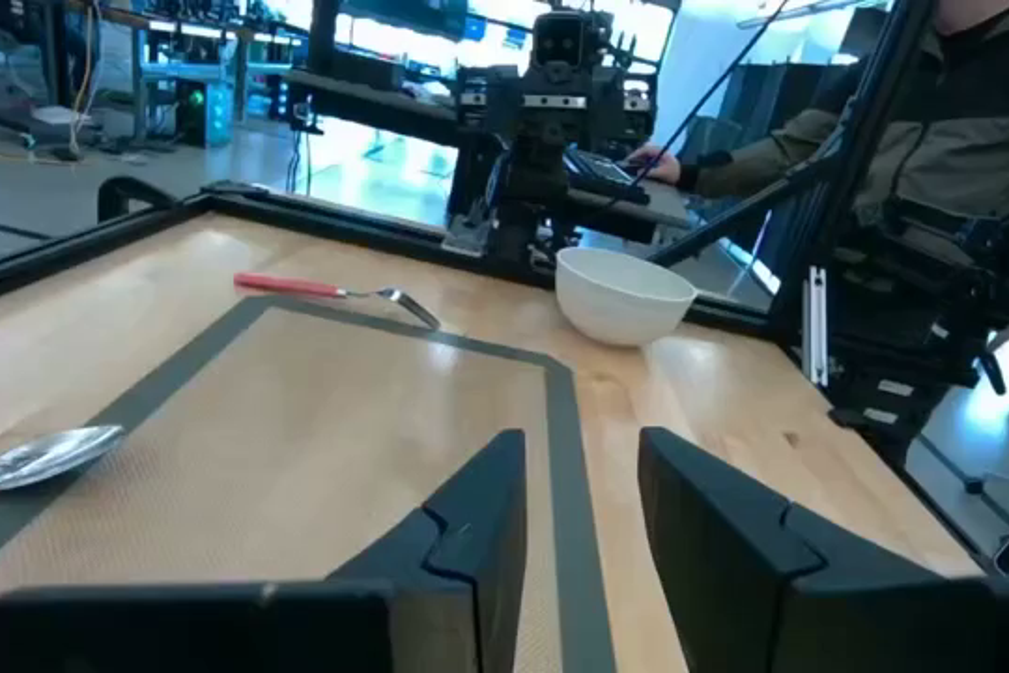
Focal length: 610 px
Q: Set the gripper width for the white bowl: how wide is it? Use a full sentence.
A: The estimated width of the white bowl is 13.0 centimeters.
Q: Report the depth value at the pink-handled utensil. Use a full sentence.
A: The pink-handled utensil appears at a camera distance of 56.1 centimeters.
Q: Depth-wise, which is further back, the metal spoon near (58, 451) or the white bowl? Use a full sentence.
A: Comparing the metal spoon near (58, 451) with the white bowl, the object at greater depth is the white bowl.
